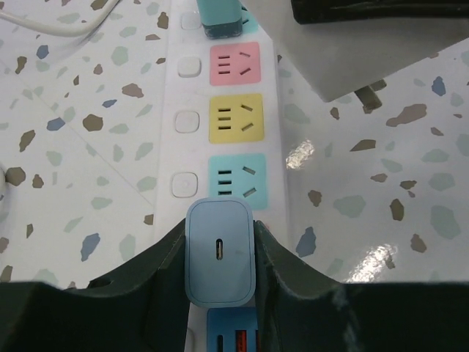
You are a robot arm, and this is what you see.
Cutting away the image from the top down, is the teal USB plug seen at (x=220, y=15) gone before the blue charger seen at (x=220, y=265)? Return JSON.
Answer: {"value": "yes"}
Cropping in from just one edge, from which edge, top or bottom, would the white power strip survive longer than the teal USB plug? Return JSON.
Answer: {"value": "top"}
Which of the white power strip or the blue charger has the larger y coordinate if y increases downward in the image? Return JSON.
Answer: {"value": "the blue charger"}
